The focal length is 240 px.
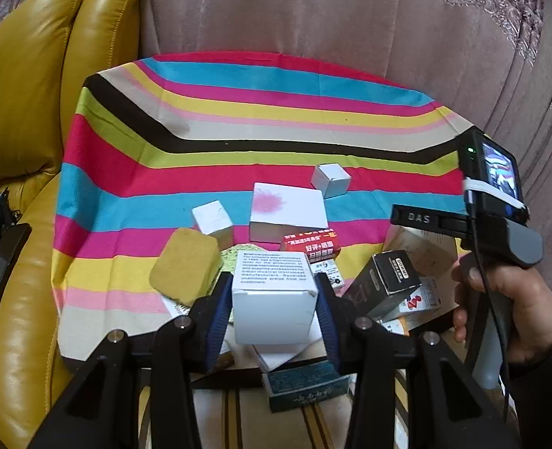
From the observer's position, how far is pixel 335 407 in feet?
0.502

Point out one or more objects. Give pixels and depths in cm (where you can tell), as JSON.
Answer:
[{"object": "pink blotch", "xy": [267, 202], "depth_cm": 27.3}, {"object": "yellow sponge", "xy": [185, 269], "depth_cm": 18.9}, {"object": "red packet", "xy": [311, 246], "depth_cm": 23.1}, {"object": "yellow leather cushion", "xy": [23, 93]}, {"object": "striped cloth", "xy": [233, 131], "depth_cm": 43.7}, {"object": "pink curtain", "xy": [309, 28], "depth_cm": 41.8}]

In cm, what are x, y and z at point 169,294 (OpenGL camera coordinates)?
(-8.9, -5.9, -17.6)

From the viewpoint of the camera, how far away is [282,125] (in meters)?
0.478

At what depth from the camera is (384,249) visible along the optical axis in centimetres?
27.0

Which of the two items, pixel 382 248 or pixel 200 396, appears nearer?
pixel 200 396

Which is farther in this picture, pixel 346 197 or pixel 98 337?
pixel 346 197

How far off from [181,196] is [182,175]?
0.156 feet

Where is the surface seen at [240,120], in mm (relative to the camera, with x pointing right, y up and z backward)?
(-75, 219, -459)

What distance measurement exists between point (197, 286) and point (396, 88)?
721 millimetres

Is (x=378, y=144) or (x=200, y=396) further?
(x=378, y=144)

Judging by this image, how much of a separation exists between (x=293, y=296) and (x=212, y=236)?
126mm

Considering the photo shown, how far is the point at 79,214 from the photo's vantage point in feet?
0.698

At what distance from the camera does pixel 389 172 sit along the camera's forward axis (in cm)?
43.3

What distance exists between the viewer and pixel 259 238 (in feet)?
0.891

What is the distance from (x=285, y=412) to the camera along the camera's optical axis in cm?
15.1

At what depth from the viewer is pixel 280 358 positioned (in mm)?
158

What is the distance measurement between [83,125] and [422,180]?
61.4 centimetres
